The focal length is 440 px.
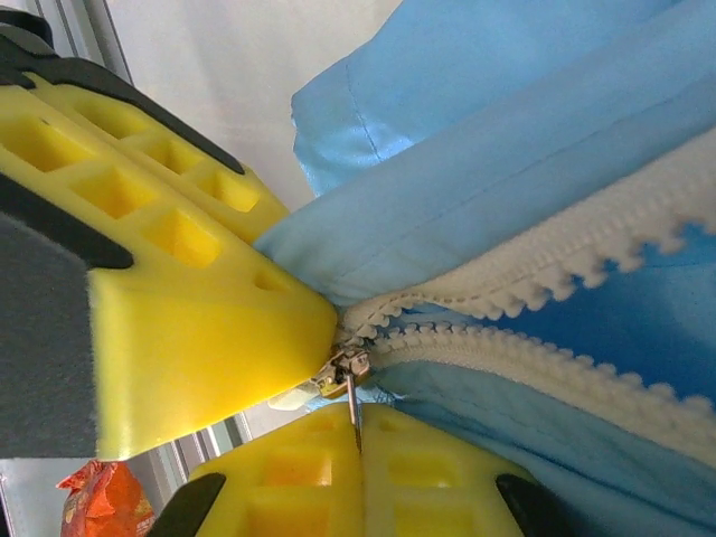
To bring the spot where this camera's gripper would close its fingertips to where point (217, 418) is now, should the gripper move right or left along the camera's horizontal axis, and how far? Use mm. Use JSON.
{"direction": "left", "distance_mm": 24}

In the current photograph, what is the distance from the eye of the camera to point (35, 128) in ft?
0.219

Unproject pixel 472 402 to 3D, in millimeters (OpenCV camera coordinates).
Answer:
(21, 24, 77)

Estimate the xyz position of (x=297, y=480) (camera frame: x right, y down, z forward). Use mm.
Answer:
(-10, 36, 74)

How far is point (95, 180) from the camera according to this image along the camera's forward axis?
0.212 ft

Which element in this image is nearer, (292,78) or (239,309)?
(239,309)

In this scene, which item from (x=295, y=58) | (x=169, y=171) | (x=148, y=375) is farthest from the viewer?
(x=295, y=58)

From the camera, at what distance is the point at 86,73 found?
9.1 centimetres

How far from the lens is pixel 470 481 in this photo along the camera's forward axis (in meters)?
0.063

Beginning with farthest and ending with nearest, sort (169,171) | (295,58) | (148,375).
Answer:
(295,58) → (169,171) → (148,375)

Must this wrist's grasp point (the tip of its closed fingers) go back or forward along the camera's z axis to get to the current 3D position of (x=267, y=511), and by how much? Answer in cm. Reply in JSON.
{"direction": "back", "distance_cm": 3.4}

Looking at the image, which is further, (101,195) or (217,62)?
(217,62)

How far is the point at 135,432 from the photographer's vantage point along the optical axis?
61mm

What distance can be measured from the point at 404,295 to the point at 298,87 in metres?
0.126

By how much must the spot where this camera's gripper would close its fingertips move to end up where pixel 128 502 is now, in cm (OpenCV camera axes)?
(-14.3, 11.2, 17.7)

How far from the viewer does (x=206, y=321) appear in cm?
6.0

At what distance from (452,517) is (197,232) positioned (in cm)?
5.6

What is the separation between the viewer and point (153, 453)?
28.2cm

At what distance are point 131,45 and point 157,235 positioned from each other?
24.1cm

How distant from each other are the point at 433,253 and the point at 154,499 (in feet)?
0.966

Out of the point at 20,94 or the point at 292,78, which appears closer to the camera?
the point at 20,94

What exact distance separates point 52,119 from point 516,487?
0.293 ft

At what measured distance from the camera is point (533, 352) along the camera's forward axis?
0.069 metres

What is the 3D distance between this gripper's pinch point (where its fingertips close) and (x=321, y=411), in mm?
13

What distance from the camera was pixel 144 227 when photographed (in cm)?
6.3

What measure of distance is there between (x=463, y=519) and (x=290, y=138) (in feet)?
0.502

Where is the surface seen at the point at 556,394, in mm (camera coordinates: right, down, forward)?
(31, 20, 68)
